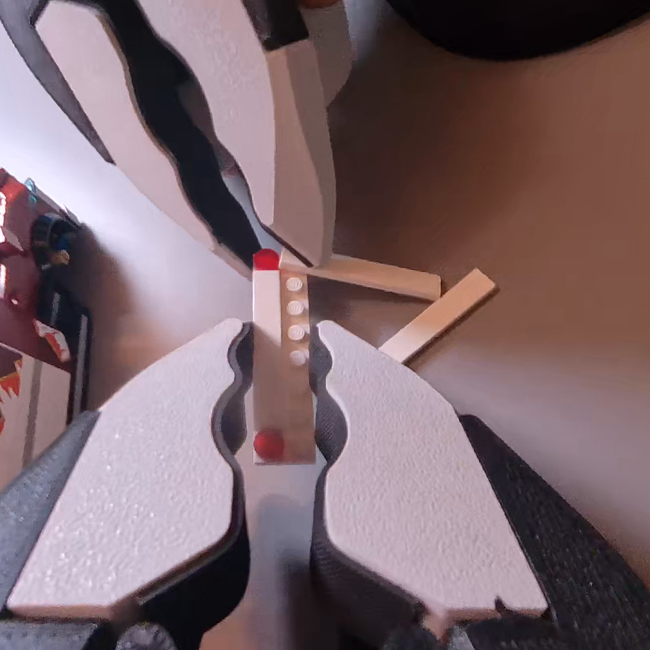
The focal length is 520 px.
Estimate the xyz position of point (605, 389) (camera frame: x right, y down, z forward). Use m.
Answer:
(0.071, 0.018, 0.140)

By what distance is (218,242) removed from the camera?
15.2cm

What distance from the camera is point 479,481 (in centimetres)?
8.2

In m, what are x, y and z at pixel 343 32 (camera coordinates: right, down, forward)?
(0.004, -0.081, 0.153)

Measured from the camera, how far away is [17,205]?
16.9 cm

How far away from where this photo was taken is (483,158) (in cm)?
17.6

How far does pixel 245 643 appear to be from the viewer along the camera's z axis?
13.3cm

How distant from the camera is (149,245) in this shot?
7.65 inches

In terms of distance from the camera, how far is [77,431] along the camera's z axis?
0.085 meters

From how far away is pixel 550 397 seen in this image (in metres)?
0.142

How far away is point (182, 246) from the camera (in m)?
0.190

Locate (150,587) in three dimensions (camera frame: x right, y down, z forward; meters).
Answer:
(-0.023, 0.033, 0.061)
